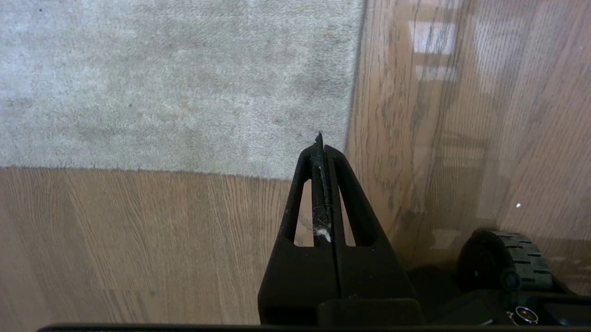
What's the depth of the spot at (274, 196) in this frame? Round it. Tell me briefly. The spot at (274, 196) sits about 52 cm away.
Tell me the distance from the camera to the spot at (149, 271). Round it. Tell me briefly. The depth is 61 cm.
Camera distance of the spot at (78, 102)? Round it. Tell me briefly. I'd estimate 46 cm.
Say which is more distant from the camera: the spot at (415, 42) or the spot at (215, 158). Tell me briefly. The spot at (215, 158) is further away.
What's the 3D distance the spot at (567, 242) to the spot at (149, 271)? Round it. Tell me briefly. Around 80 cm, point to point.
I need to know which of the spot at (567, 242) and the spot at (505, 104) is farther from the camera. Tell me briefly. The spot at (567, 242) is further away.
